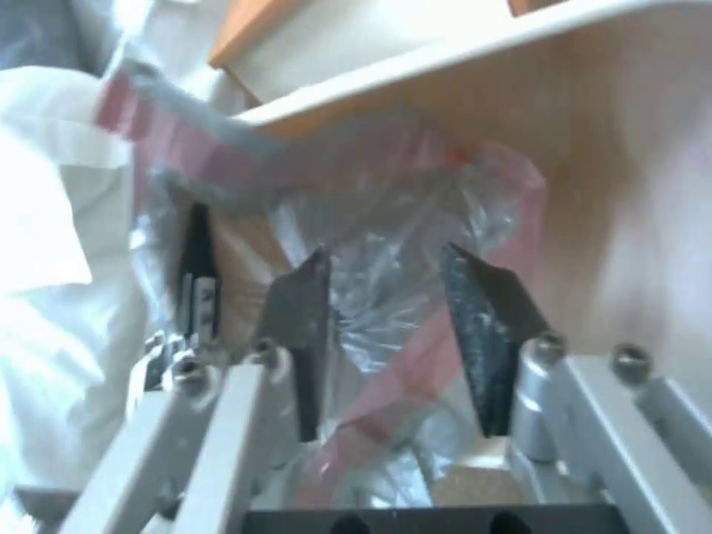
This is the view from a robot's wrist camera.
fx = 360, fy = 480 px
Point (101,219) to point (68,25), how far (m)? 0.351
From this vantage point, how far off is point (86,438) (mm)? 437
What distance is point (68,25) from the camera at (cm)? 58.5
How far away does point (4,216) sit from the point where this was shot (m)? 0.360
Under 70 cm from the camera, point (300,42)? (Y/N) Y.
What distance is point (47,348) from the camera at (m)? 0.405
